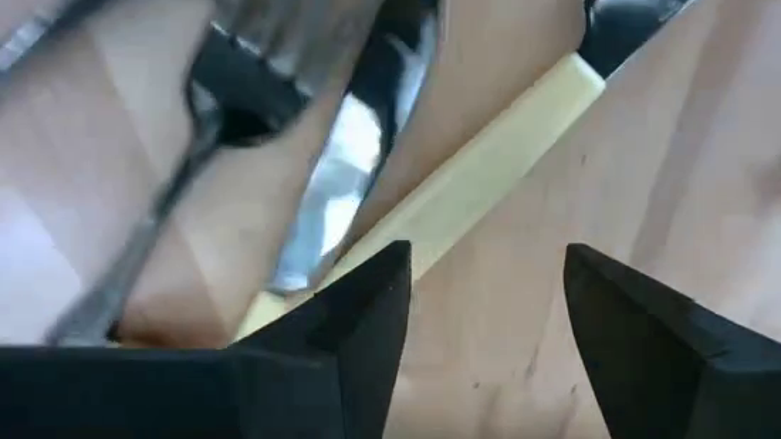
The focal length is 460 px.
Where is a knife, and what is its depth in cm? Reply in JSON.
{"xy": [401, 49], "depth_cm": 9.8}
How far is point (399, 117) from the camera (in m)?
0.108
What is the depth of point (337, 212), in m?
0.126
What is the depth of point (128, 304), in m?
0.156
